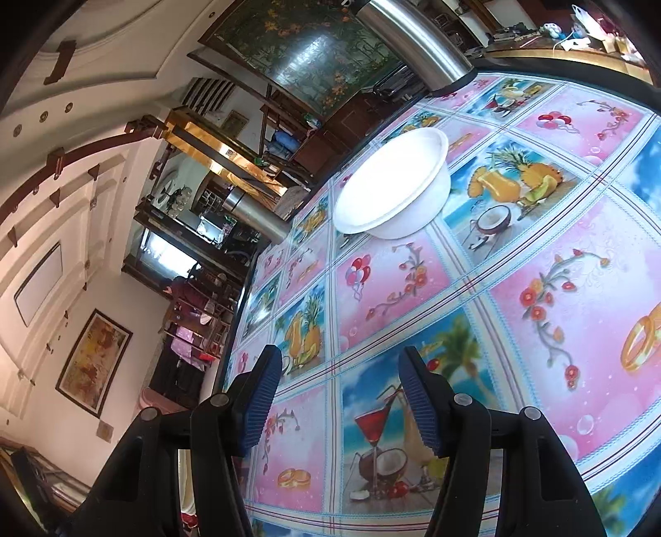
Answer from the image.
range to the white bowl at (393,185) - 0.29 m
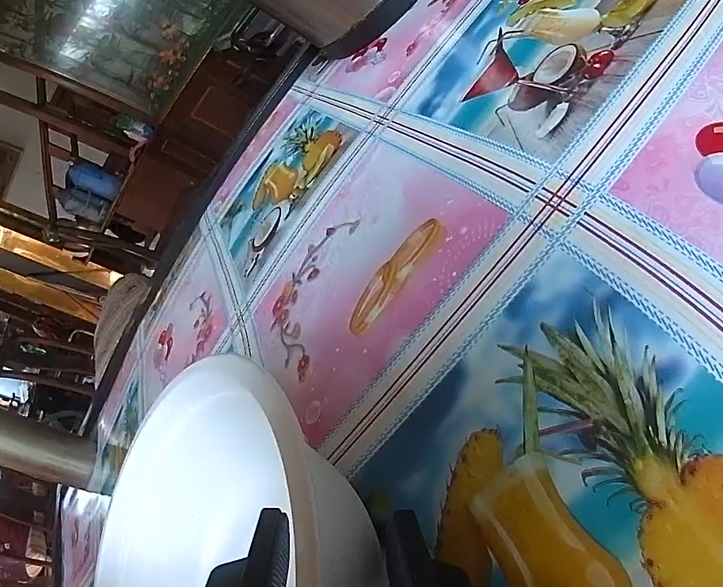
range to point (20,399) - 4.52 m
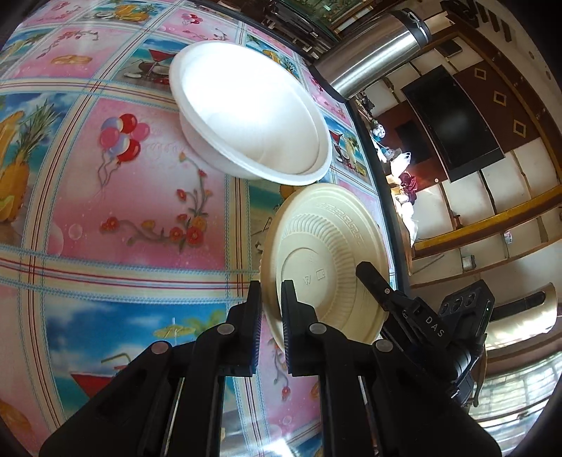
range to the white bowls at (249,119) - 0.20 m
